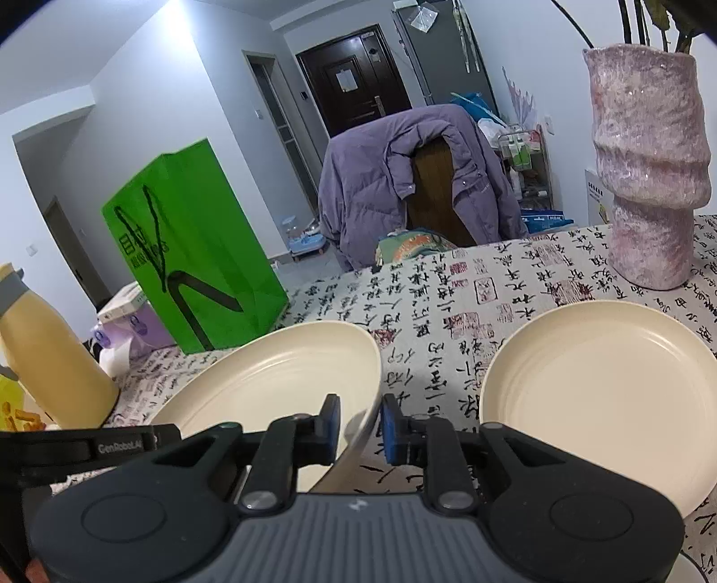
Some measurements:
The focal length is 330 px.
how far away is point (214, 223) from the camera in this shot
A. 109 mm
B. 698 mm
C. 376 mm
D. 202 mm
C. 376 mm
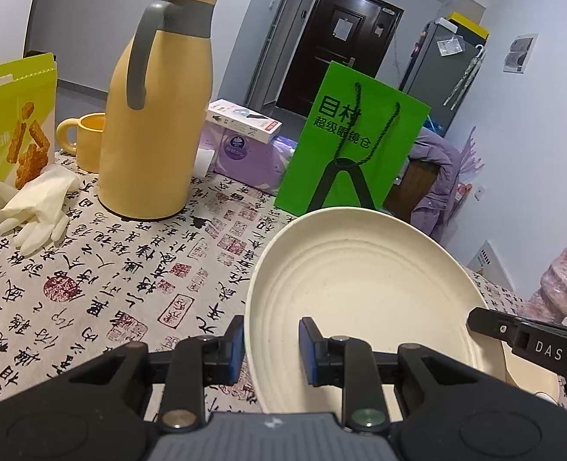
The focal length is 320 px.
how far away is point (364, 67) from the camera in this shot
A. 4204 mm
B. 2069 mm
A. 4204 mm
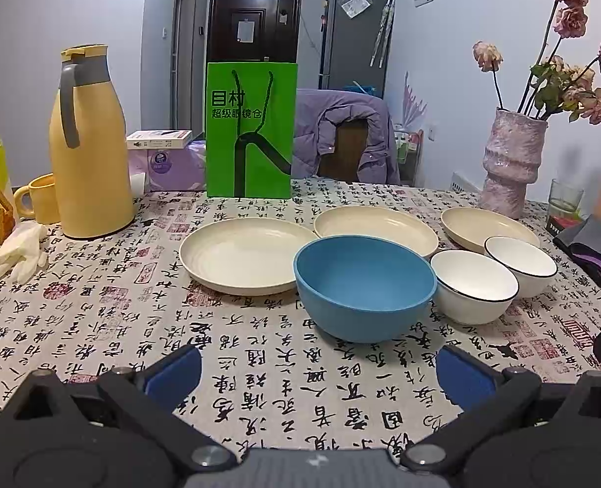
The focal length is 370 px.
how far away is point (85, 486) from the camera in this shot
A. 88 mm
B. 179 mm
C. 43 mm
C. 43 mm
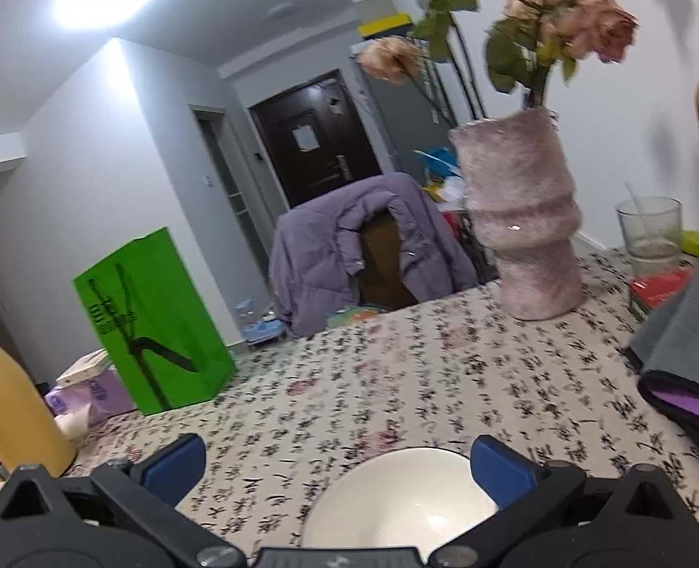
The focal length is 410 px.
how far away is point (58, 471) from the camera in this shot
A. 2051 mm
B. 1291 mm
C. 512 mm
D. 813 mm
C. 512 mm
